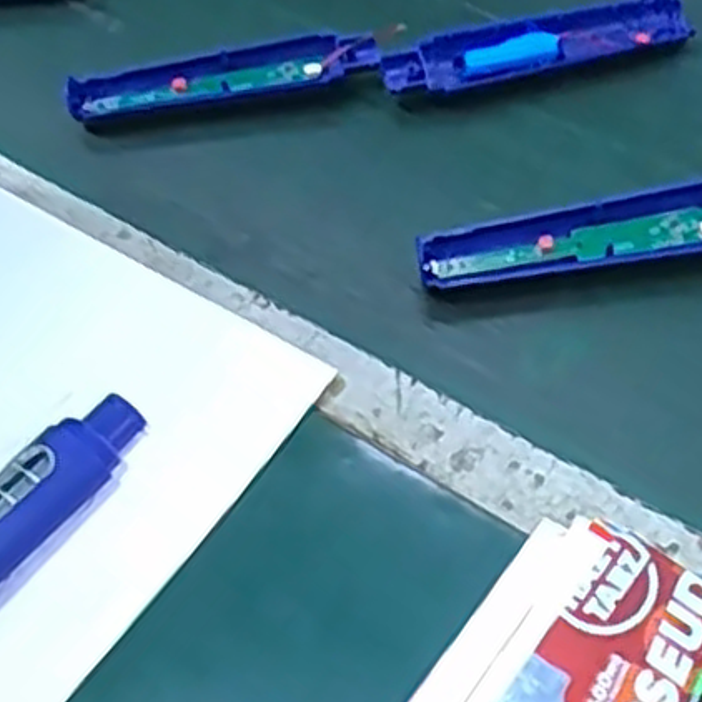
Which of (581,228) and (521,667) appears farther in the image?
(581,228)

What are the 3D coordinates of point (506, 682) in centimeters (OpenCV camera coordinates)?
(5.6, 12.0, 39.7)

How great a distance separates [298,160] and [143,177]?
8.6 cm

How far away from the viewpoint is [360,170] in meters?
0.599

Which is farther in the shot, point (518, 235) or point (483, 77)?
point (483, 77)

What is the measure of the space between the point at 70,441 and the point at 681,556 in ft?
0.839

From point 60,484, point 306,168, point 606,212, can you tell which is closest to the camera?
point 60,484

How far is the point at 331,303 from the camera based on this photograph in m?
0.545

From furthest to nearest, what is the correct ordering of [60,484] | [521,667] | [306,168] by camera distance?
[306,168] → [60,484] → [521,667]

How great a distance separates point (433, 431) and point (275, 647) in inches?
4.46

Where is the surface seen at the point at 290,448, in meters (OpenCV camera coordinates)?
(-0.026, 0.042, 0.480)

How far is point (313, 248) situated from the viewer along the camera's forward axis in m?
0.567

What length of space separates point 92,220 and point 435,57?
20.6cm

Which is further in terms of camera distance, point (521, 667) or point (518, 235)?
point (518, 235)

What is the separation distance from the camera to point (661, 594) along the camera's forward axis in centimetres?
40.1

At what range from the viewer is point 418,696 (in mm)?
409

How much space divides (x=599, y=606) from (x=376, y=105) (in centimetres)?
32.3

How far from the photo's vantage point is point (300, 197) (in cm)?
58.8

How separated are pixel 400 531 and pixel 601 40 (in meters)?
0.315

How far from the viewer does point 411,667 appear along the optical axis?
417mm

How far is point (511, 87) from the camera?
614mm

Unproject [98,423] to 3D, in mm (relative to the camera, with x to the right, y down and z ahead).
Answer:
(-110, 32, 484)

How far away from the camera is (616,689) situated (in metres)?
0.388
